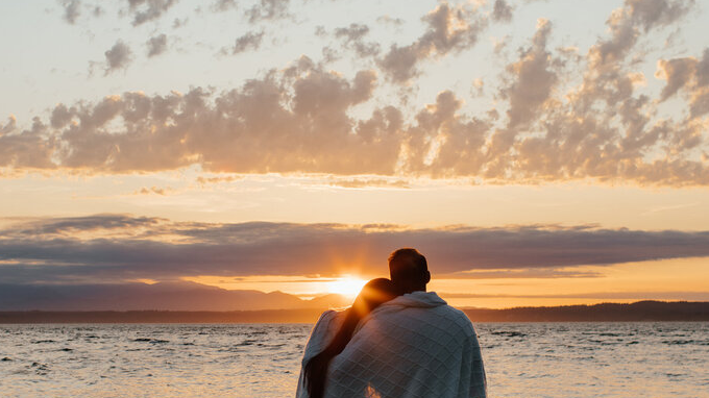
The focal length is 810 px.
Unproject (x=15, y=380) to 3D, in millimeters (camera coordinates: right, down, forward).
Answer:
(-13998, 7534, 33138)

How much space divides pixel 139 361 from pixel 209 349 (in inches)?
692

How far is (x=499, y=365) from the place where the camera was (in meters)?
44.2

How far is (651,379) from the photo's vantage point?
33.4 meters

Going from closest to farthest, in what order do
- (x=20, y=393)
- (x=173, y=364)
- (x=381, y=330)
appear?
(x=381, y=330) < (x=20, y=393) < (x=173, y=364)

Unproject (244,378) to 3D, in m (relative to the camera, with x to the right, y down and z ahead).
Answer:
(-4.55, 7.47, 33.15)

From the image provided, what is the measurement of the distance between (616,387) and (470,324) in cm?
2524

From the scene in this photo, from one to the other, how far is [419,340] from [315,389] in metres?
1.09

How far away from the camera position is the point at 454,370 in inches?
279

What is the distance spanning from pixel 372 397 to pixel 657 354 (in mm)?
54029

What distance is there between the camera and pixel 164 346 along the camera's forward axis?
2982 inches

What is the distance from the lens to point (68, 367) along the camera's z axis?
43.0 m

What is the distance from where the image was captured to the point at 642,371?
38.5 m

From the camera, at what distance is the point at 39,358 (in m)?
51.4

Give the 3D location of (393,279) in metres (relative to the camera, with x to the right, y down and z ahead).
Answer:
(0.35, 0.74, 7.29)

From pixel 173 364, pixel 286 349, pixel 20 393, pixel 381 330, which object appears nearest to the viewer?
pixel 381 330

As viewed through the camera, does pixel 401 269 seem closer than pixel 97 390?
Yes

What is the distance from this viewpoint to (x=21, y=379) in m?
33.7

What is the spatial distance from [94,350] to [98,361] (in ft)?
60.1

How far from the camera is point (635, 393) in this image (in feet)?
91.0

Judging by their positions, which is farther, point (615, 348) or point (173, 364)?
point (615, 348)

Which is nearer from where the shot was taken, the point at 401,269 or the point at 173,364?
the point at 401,269

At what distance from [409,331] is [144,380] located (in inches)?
1110
